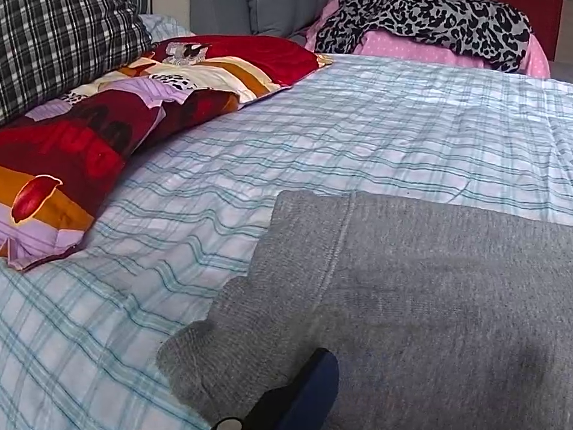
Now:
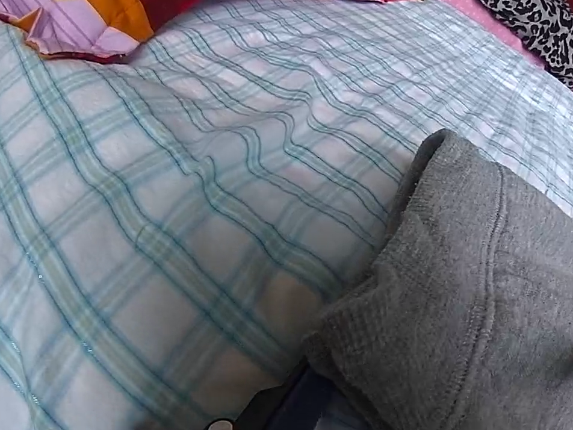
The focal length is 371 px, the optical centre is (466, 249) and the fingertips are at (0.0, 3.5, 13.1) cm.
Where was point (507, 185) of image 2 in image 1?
[352, 209]
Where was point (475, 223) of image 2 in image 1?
[308, 258]
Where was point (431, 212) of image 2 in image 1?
[257, 268]
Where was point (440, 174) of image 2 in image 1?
[270, 234]
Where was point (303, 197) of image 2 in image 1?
[205, 294]
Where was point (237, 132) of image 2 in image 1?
[153, 268]
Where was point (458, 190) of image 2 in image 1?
[286, 238]
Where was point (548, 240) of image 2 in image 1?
[415, 238]
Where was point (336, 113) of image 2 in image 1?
[241, 213]
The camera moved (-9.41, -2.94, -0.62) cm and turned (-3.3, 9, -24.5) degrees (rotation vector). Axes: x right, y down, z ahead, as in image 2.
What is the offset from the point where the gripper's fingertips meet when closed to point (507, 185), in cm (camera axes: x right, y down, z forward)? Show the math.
Match in image 1: (352, 209)
Lens distortion: small
With the camera's turn undone = (352, 209) rotated by (3.3, -9, 24.5) degrees = (319, 125)
Shift in x = 319 − 507 = -188 px
Pixels from centre = 319 − 466 = -147 px
Depth = (focal length × move right − pixels from centre × move ahead) / shift = (371 × (-9.41) − (-147) × (-0.62)) / (-188) = (-3491.11 − 91.14) / (-188) = -3582.25 / (-188) = 19.1 cm
Right of the camera = (x − centre x) × depth / focal length = (507 − 466) × 19.1 / 371 = 2.1 cm
Down from the camera = (y − centre y) × depth / focal length = (185 − 249) × 19.1 / 371 = -3.3 cm
Offset = (right, down, depth) − fingertips = (2.1, -3.3, 19.1) − (0.0, 3.5, 13.1) = (2.1, -6.8, 6.0) cm
Is that point where the fingertips would close? no
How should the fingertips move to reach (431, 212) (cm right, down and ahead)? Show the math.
Match in image 1: (257, 268)
Lens distortion: too large to triangulate
Estimated depth ≈ 13.6 cm
Right of the camera = (x − centre x) × depth / focal length = (431 − 466) × 13.6 / 371 = -1.3 cm
Down from the camera = (y − centre y) × depth / focal length = (212 − 249) × 13.6 / 371 = -1.4 cm
Offset = (right, down, depth) − fingertips = (-1.3, -1.4, 13.6) − (0.0, 3.5, 13.1) = (-1.3, -4.9, 0.5) cm
Is that point where the fingertips would close? no
